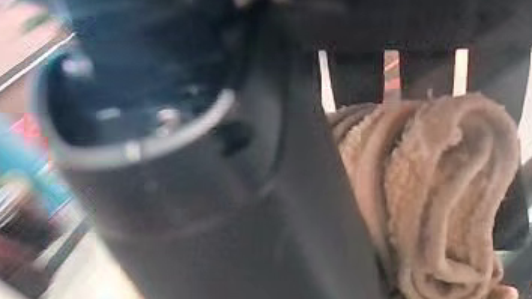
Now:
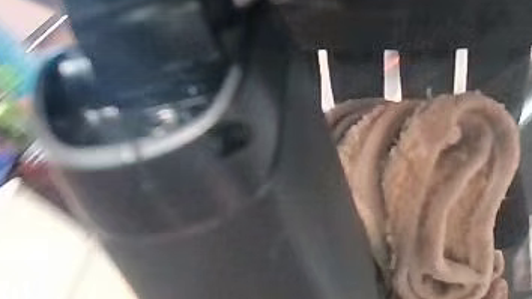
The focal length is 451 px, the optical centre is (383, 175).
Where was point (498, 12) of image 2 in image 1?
on the gripper
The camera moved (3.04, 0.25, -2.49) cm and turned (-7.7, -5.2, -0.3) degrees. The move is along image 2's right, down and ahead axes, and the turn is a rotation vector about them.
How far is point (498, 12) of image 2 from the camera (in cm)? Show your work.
In image 1: it moves with the camera, so can't triangulate
Estimated depth ≈ 6.1 cm
